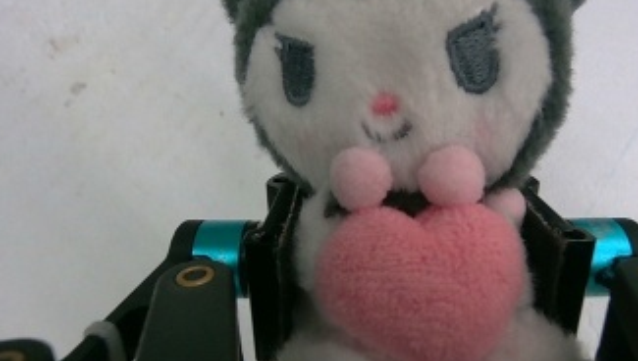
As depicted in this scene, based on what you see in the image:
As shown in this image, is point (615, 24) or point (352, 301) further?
point (615, 24)

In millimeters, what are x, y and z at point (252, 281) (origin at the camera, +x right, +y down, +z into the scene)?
(-12, 19, 82)

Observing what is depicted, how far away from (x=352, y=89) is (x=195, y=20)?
0.684ft

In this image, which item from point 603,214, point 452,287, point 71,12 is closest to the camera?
point 452,287

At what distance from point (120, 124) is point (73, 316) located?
0.099 m

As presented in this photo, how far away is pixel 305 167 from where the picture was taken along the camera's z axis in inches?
3.07

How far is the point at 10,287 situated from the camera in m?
0.219

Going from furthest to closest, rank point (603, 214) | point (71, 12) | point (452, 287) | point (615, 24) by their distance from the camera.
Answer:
point (71, 12), point (615, 24), point (603, 214), point (452, 287)

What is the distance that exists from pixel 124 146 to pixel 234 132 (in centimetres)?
5.9

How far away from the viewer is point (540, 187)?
0.209m

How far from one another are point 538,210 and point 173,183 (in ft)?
0.604

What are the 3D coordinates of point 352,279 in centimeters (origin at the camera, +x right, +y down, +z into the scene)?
(0.5, 1.5, 6.6)

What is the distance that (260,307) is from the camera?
0.083 metres

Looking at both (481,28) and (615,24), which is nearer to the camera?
(481,28)

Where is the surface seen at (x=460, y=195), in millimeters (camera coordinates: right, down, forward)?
(23, 2, 67)

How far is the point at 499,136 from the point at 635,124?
0.200 m

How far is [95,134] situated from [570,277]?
0.767ft

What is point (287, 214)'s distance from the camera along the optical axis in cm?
8.9

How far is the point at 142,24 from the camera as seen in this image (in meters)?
0.251

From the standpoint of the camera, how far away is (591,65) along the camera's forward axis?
0.224 m

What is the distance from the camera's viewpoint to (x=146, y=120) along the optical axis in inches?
9.22

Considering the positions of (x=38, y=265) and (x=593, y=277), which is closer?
(x=593, y=277)

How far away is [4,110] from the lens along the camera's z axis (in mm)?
246
